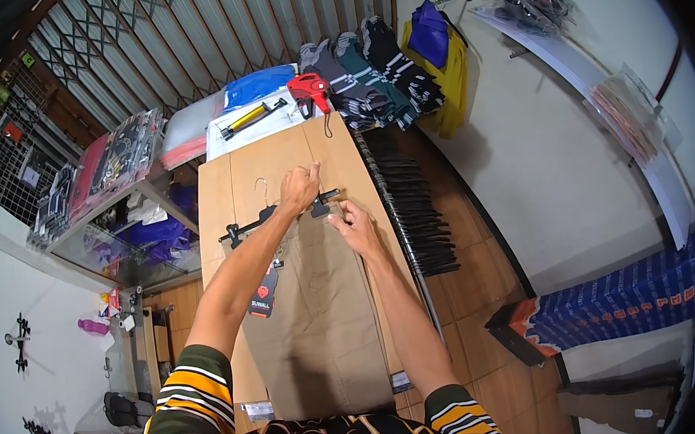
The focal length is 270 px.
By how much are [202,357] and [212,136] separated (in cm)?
82.9

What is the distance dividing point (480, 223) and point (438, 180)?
395 mm

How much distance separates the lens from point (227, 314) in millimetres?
309

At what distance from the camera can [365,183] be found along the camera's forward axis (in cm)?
66.5

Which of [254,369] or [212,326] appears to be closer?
[212,326]

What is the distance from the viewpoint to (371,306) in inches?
20.77

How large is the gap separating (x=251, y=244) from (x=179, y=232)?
0.983m

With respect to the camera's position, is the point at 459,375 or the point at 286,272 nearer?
the point at 286,272

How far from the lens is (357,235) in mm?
528

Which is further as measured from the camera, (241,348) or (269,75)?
(269,75)

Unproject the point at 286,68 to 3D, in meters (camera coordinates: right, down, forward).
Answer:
(-0.250, -0.659, 1.009)

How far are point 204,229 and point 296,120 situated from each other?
45.7 centimetres

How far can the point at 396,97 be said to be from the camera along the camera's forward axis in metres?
0.892

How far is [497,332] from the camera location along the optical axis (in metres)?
1.236

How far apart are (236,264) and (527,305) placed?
55.70 inches

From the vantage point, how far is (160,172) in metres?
0.942

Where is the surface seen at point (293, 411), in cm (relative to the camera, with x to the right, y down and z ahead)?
(-10.3, 41.4, 44.2)

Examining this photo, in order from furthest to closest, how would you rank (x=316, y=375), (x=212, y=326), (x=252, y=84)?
(x=252, y=84)
(x=316, y=375)
(x=212, y=326)

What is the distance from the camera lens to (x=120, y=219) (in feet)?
3.169

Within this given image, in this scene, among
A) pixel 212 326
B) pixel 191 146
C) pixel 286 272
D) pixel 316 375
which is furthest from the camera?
pixel 191 146

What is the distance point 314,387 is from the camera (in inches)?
18.09

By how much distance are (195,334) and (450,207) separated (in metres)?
1.652

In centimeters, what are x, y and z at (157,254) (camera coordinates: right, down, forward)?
(-110.4, 21.3, 124.3)
